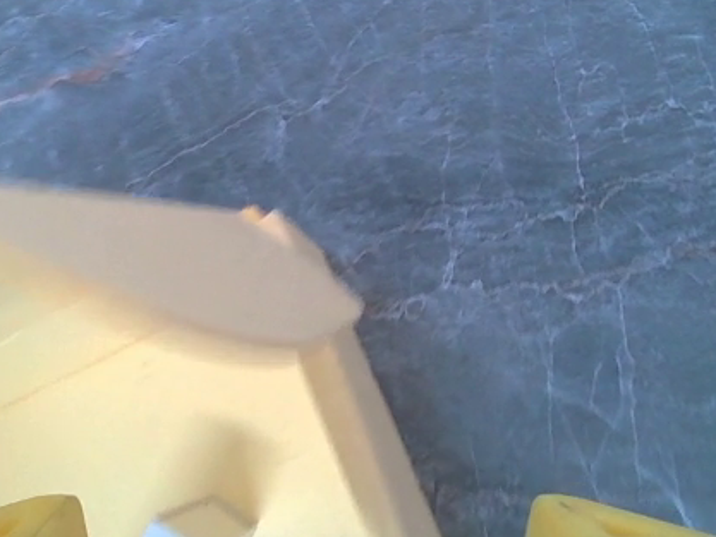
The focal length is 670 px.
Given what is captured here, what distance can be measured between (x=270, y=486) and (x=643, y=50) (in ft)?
0.47

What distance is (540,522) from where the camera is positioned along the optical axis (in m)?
0.09

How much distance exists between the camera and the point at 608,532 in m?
0.08

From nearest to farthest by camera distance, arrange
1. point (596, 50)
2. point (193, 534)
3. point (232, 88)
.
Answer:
point (193, 534) → point (596, 50) → point (232, 88)

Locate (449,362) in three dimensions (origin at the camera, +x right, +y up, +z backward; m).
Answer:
(0.022, -0.023, -0.166)

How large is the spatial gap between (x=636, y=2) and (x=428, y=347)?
9.9 centimetres

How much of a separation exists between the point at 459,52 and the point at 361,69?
0.088 ft

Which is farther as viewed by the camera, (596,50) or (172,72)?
(172,72)

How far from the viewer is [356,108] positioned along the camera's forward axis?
0.19m

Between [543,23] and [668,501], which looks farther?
[543,23]

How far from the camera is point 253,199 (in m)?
0.19

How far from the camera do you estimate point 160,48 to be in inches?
8.22

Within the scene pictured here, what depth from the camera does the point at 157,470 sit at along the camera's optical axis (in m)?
0.18

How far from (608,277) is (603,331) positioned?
13 millimetres

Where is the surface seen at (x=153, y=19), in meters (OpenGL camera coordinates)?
(-0.066, 0.080, -0.212)

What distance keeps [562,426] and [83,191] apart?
0.510ft

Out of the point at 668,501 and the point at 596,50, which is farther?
the point at 596,50

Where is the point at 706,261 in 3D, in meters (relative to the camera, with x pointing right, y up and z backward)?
(0.077, 0.002, -0.155)

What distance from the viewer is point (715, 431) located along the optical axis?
148mm

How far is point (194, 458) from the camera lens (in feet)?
0.58

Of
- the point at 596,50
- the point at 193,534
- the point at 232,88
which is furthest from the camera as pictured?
the point at 232,88

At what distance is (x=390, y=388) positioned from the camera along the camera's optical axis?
169 mm

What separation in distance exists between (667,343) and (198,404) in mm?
117
